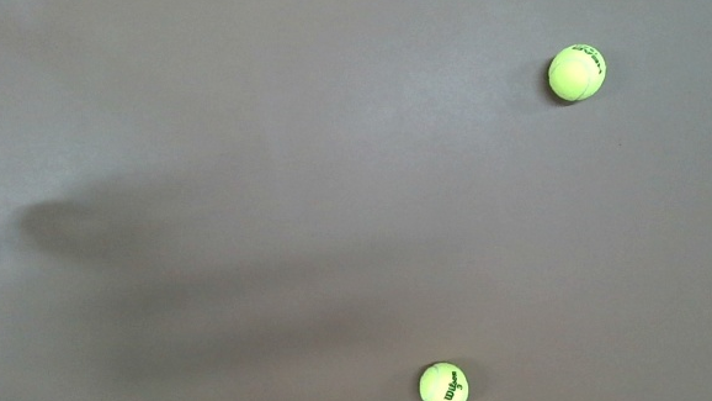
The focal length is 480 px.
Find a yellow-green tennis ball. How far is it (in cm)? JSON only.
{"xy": [577, 72], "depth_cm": 57.2}
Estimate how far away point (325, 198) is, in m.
0.657
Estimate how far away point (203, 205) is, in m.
0.662
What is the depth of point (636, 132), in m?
0.632
